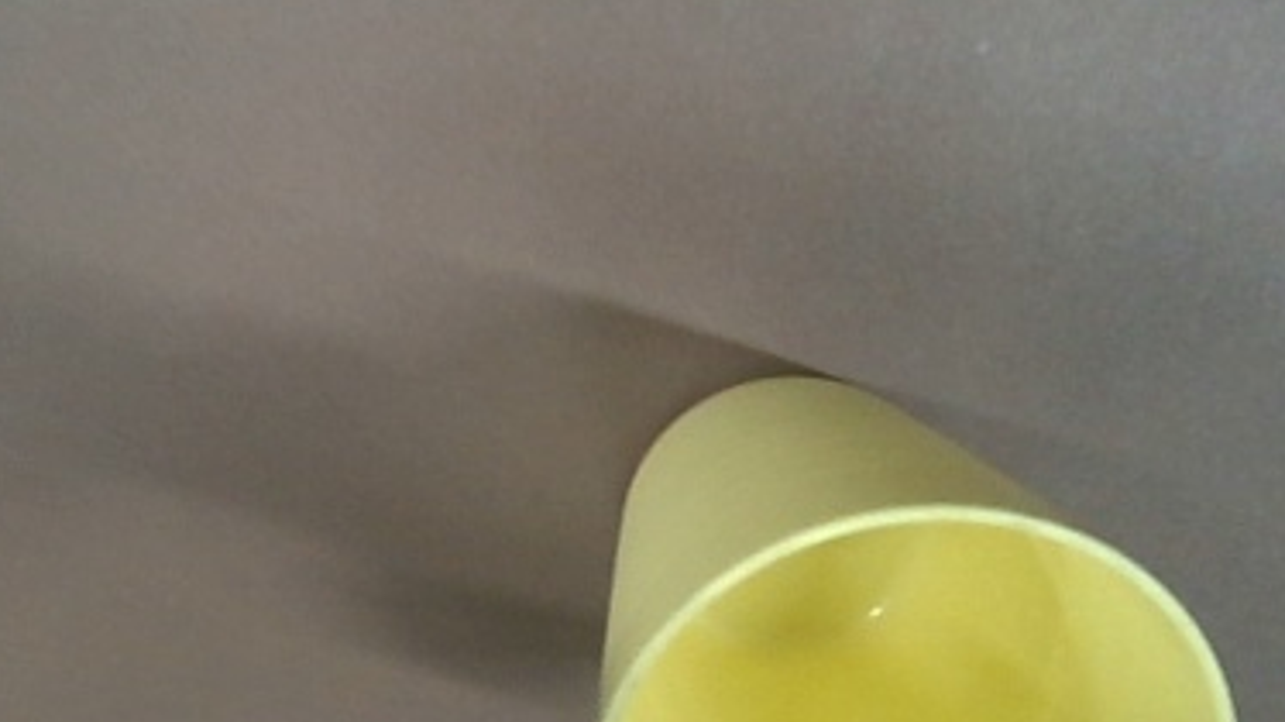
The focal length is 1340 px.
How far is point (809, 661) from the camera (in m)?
0.239
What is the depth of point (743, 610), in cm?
24.0
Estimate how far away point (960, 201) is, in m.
0.220
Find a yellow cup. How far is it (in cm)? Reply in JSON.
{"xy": [853, 610], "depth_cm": 23.8}
